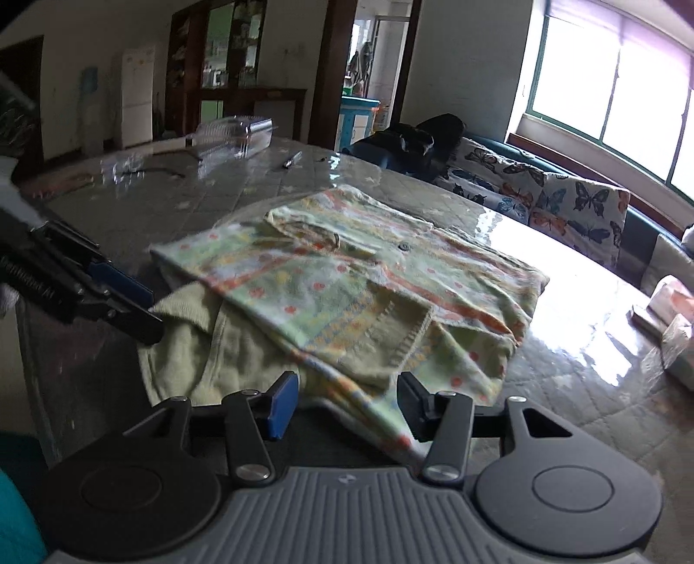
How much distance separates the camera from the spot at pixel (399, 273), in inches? about 12.9 inches
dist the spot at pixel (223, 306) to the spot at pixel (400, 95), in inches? about 94.1 inches
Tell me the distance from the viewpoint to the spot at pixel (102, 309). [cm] about 13.9 centimeters
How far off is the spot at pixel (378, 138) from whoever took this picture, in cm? about 153.0 centimeters
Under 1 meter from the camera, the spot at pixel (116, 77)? no
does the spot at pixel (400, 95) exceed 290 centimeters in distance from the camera no
